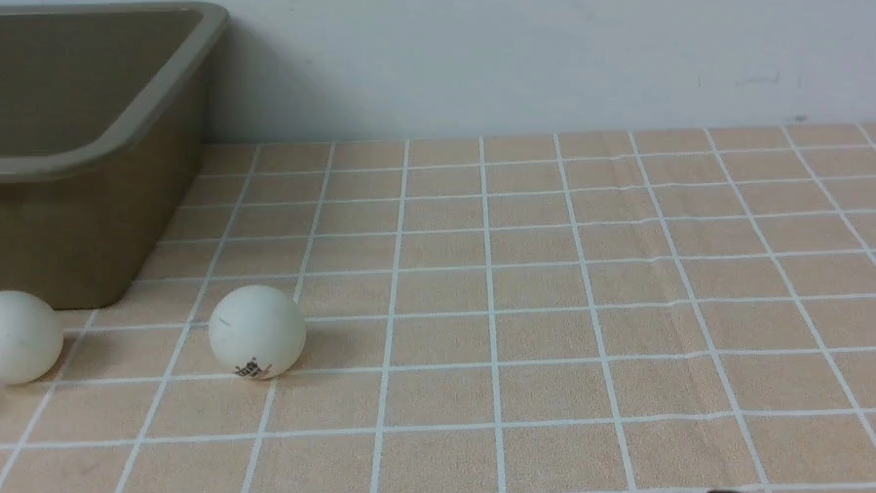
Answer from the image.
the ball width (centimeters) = 4.0
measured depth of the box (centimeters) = 38.3
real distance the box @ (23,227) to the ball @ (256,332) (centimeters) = 11.7
